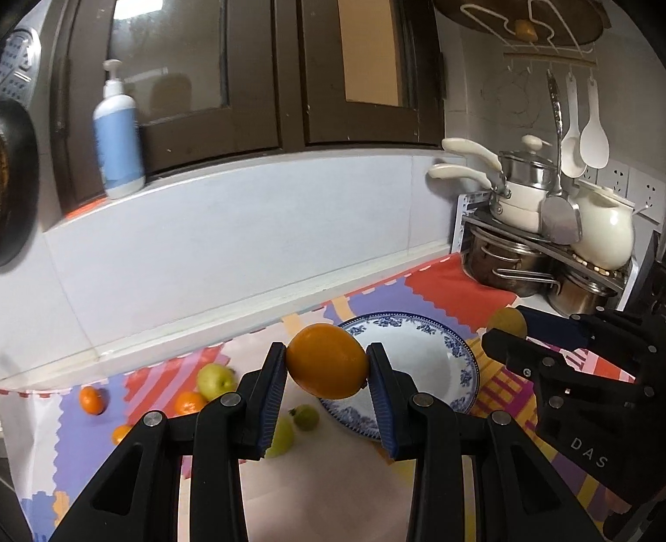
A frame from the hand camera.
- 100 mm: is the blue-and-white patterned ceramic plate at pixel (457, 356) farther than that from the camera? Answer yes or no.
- Yes.
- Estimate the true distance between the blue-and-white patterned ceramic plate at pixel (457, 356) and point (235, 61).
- The distance of the blue-and-white patterned ceramic plate at pixel (457, 356) from point (235, 61) is about 529 mm.
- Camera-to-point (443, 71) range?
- The range from the camera to point (443, 71) is 450 mm.
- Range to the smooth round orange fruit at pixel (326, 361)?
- From the viewpoint of this photo, the smooth round orange fruit at pixel (326, 361) is 99 mm away.
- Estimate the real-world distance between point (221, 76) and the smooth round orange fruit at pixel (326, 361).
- The direct distance between point (221, 76) and the smooth round orange fruit at pixel (326, 361) works out to 410 mm.
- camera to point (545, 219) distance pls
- Point (545, 219) has a depth from the camera of 358 mm.
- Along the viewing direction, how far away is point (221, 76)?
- Point (221, 76) sits 294 mm from the camera.
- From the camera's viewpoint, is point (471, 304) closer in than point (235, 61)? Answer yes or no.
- No.
